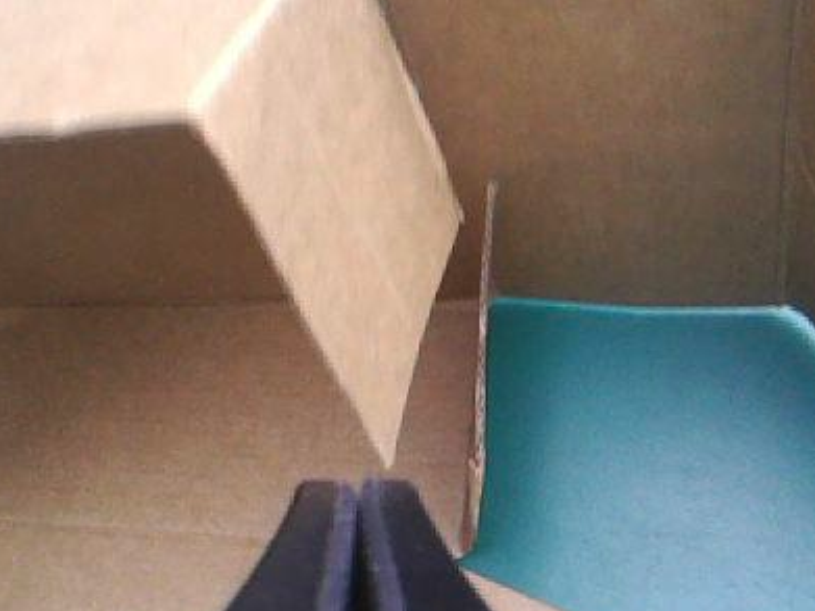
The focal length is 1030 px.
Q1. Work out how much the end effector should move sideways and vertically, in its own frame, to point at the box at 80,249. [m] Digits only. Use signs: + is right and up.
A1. (-0.105, -0.057)

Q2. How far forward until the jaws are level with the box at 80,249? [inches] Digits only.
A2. 10.9

